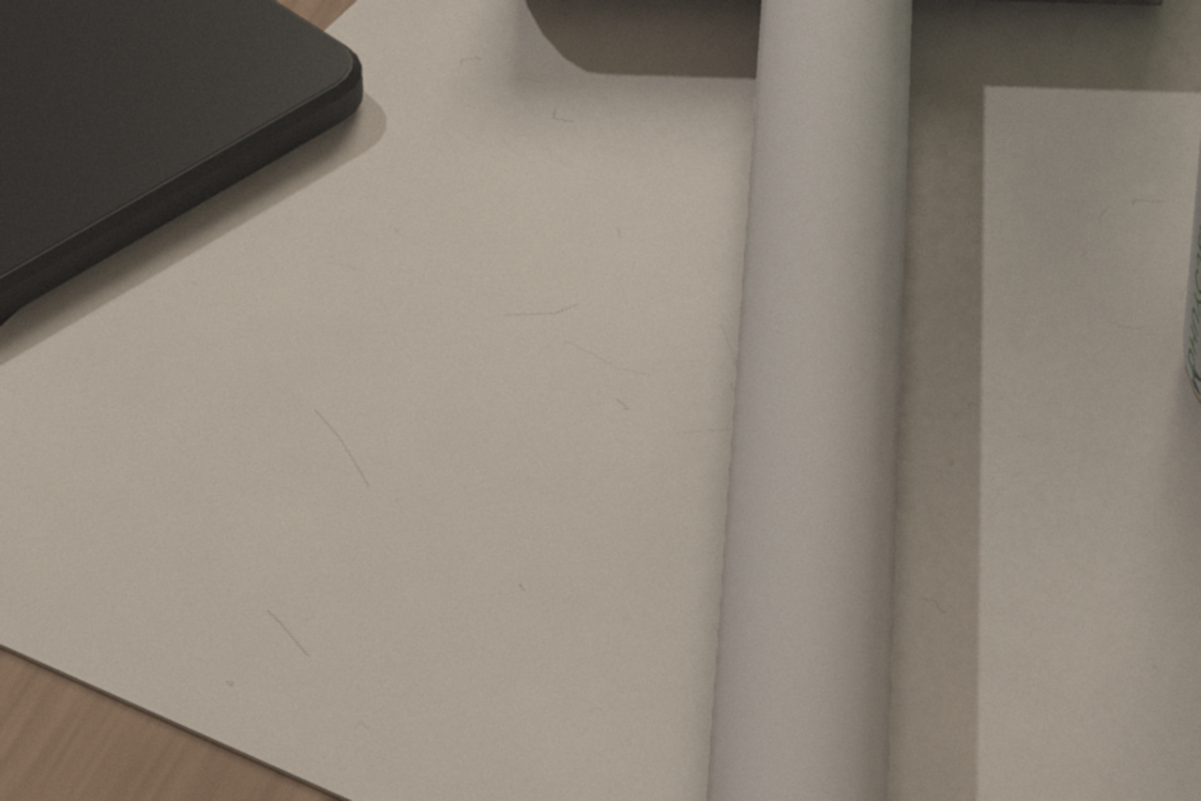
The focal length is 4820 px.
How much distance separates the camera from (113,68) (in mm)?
801

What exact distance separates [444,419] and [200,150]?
0.071m

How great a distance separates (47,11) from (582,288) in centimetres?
11.1

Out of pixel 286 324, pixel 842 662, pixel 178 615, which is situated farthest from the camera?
pixel 286 324

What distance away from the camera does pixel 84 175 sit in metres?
0.779

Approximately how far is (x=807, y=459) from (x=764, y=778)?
2.54 inches

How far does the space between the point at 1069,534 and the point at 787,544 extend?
5.8 cm

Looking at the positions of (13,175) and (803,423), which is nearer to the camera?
(803,423)

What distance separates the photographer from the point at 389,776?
0.687 meters

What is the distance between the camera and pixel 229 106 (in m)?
0.793

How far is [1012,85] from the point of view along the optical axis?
808mm

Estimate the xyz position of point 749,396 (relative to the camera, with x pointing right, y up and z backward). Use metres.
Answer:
(0.022, 0.001, -0.718)

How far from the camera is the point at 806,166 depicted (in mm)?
751

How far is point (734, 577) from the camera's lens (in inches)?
27.12

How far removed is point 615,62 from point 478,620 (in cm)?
13.8

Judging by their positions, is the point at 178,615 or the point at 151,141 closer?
the point at 178,615

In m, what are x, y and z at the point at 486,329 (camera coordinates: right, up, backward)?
(-0.018, 0.011, -0.762)

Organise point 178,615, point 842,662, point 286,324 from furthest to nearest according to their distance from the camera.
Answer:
point 286,324
point 178,615
point 842,662

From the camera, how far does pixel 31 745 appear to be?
0.694 meters

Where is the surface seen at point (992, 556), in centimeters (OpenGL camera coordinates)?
(5.9, -2.3, -72.1)

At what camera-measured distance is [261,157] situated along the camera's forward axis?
78.9cm

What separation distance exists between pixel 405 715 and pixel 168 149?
0.130 meters
